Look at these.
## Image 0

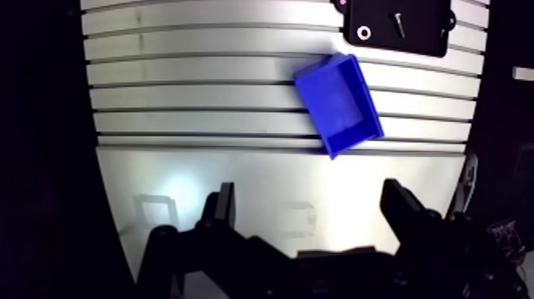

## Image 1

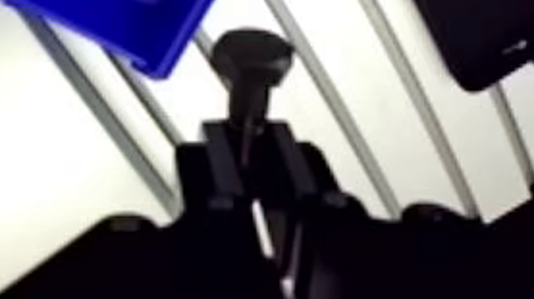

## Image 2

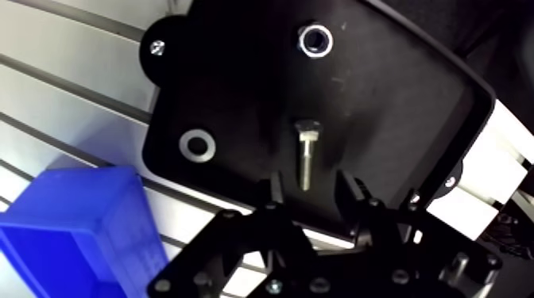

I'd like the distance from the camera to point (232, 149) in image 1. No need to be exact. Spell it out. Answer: sixteen centimetres
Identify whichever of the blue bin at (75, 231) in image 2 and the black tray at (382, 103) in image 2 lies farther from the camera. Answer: the black tray
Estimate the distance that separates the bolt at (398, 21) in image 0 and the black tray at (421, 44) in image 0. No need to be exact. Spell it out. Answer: seven centimetres
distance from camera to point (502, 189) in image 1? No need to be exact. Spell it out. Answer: fifty-two centimetres
